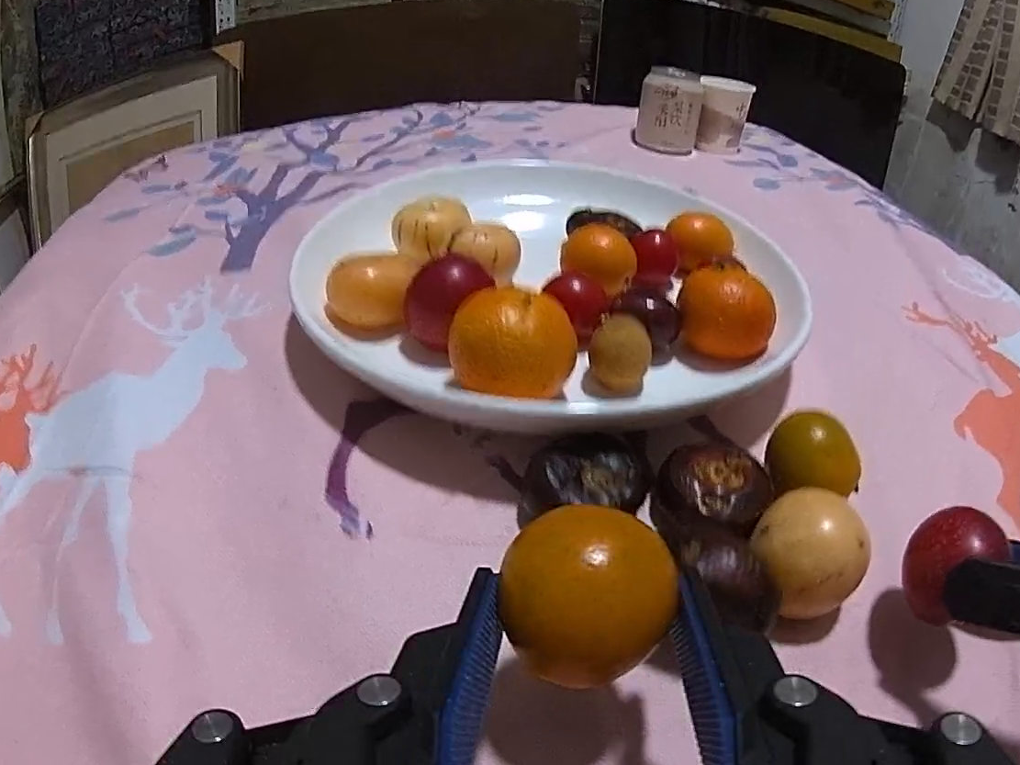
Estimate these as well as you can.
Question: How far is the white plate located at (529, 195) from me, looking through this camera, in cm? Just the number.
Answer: 35

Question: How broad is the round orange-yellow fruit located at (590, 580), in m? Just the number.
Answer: 0.04

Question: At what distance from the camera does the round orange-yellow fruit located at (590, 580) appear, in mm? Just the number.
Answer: 103

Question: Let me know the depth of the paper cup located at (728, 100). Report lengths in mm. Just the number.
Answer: 514

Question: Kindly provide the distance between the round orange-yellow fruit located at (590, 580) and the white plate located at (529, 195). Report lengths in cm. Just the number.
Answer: 31

